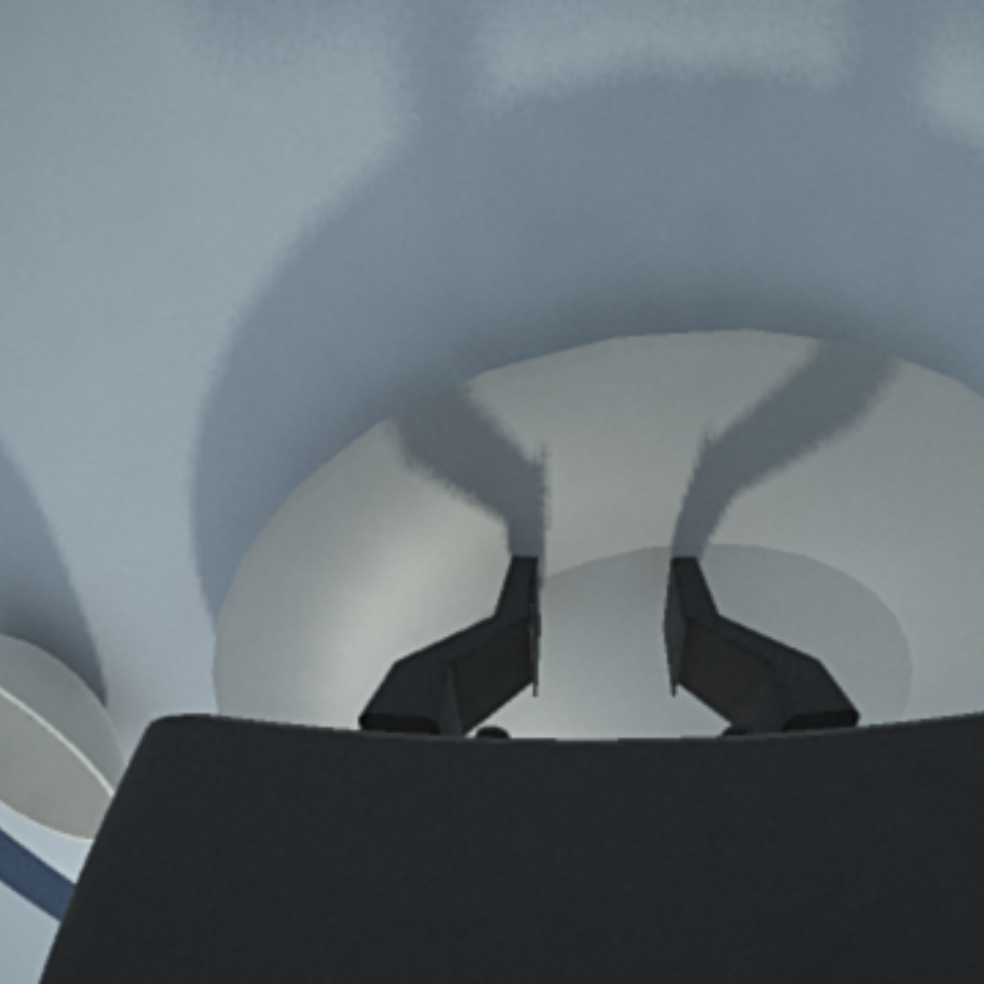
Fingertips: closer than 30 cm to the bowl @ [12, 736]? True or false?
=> true
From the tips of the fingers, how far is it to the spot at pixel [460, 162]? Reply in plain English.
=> The Euclidean distance from the gripper fingertips to the spot at pixel [460, 162] is 9 cm.
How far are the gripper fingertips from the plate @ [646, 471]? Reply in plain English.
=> Straight-line range from the fingertips to the plate @ [646, 471]: 3 cm.
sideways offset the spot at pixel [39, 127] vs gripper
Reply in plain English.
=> The off-center distance of the spot at pixel [39, 127] from the gripper centerline is 11 cm to the left.
